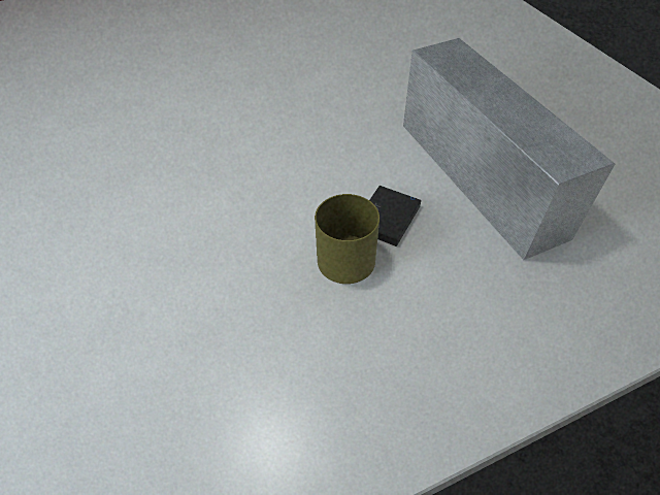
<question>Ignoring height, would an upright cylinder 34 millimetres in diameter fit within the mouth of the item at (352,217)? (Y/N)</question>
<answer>Y</answer>
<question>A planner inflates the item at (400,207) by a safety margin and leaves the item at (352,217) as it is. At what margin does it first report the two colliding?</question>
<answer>10 millimetres</answer>
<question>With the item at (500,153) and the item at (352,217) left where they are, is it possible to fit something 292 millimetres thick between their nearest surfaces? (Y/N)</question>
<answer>N</answer>
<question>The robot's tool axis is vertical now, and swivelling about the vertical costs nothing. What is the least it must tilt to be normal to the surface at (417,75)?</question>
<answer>90°</answer>
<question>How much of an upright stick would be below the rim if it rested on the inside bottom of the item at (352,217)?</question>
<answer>61 millimetres</answer>
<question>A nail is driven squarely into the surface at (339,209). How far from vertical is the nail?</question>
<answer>90°</answer>
